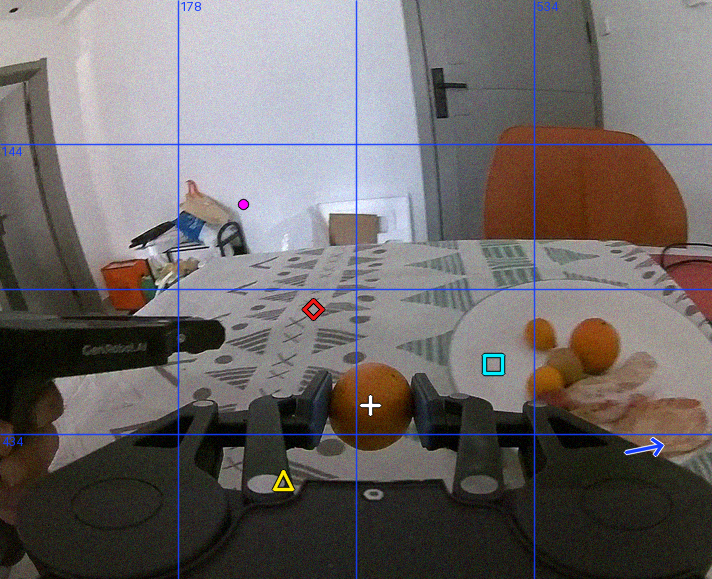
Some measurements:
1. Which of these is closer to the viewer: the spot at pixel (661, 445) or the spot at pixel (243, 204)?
the spot at pixel (661, 445)
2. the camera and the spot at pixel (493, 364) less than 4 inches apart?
no
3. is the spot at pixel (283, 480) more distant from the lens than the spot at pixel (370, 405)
no
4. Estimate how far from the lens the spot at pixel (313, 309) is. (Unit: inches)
roughly 14.6 inches
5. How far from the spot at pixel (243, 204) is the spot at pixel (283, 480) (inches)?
roughly 78.4 inches
